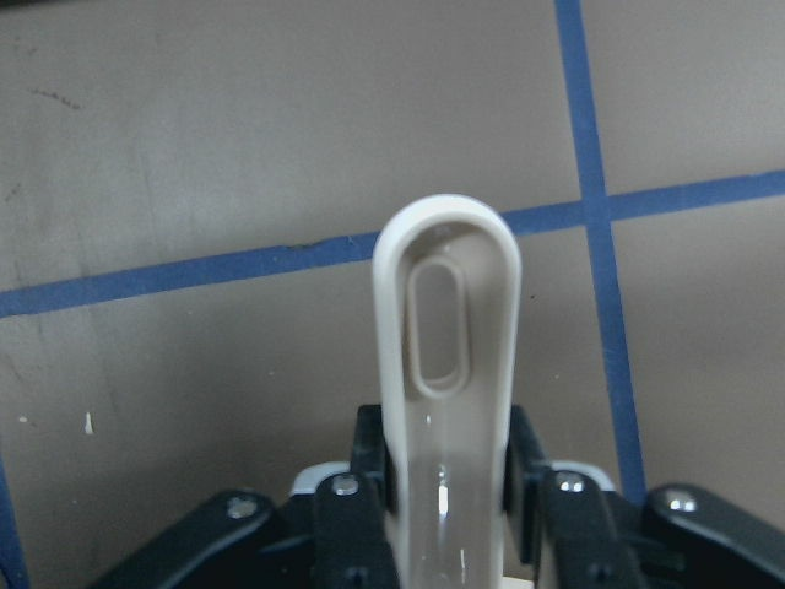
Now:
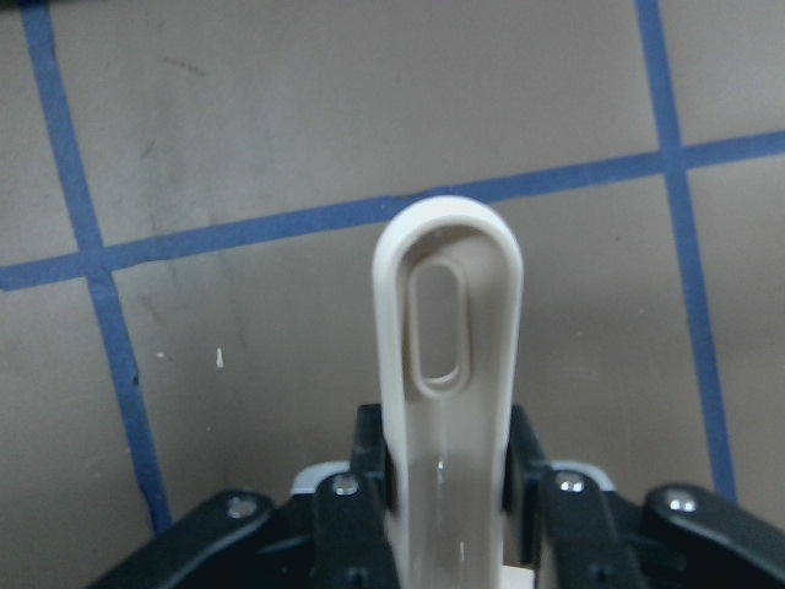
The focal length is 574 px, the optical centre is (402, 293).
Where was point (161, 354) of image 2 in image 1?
[23, 418]
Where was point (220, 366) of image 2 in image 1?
[88, 432]
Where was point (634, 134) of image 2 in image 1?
[555, 181]
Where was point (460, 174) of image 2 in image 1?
[361, 224]
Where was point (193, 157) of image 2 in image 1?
[63, 200]
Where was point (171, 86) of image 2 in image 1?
[40, 122]
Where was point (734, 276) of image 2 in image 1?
[663, 338]
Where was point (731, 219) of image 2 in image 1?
[660, 276]
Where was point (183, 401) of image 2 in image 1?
[47, 471]
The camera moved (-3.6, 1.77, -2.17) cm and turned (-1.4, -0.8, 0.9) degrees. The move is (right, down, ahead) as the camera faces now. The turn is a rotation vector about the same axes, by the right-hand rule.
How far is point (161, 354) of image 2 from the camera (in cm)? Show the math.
Same point in image 1: (23, 418)
Lens distortion: small
Without the rotation = (23, 418) rotated by (1.4, 0.8, -0.9) degrees = (38, 408)
Disparity in x = 38 − 161 = -123 px
Pixels from centre = 38 − 402 = -364 px
Depth = (focal length × move right − pixels from centre × move ahead) / disparity = (574 × (-3.6) − (-364) × (-2.17)) / (-123) = (-2066.4 − 789.88) / (-123) = -2856.28 / (-123) = 23.2 cm
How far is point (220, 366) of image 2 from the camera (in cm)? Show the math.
Same point in image 1: (88, 432)
Lens distortion: small
Without the rotation = (88, 432) rotated by (1.4, 0.8, -0.9) degrees = (102, 421)
Disparity in x = 102 − 220 = -118 px
Pixels from centre = 102 − 402 = -300 px
Depth = (focal length × move right − pixels from centre × move ahead) / disparity = (574 × (-3.6) − (-300) × (-2.17)) / (-118) = (-2066.4 − 651) / (-118) = -2717.4 / (-118) = 23.0 cm
